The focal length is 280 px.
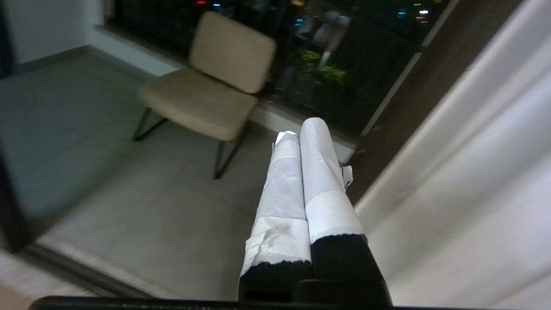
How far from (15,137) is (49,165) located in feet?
0.972

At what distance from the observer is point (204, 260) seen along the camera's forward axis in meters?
1.435

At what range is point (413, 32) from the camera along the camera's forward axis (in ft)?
5.980

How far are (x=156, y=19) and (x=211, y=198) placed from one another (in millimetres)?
1566

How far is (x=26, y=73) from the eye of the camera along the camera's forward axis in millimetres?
1927

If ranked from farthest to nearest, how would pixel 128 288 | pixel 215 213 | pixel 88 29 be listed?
pixel 88 29 → pixel 215 213 → pixel 128 288

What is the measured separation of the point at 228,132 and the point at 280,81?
858mm

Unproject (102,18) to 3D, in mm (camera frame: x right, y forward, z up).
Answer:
(-1424, 2250, 1122)

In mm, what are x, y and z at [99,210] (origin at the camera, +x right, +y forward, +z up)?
(-915, 1424, -279)

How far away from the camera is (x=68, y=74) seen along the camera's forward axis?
2075 mm

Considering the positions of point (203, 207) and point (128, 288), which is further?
point (203, 207)

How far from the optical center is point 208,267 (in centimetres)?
141.6

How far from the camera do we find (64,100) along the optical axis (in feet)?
6.188

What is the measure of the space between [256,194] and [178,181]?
20.24 inches

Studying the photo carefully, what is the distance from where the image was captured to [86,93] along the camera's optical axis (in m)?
2.000

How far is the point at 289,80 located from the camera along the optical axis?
2.253 m

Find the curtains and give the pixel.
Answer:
[473,181]

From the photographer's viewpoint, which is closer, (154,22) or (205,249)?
(205,249)
